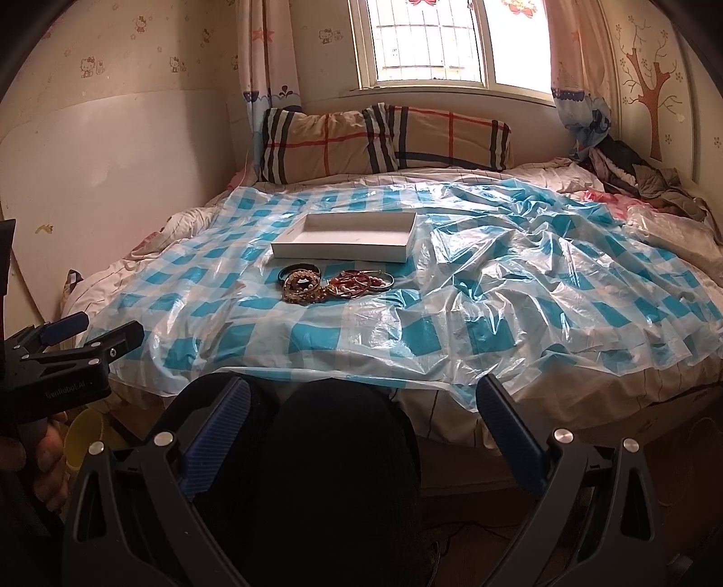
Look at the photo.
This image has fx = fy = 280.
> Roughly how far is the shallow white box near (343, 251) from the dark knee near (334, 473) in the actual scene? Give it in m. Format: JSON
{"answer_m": 0.41}
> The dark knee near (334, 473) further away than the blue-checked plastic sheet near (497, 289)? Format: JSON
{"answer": false}
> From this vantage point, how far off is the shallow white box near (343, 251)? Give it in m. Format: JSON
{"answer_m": 0.52}
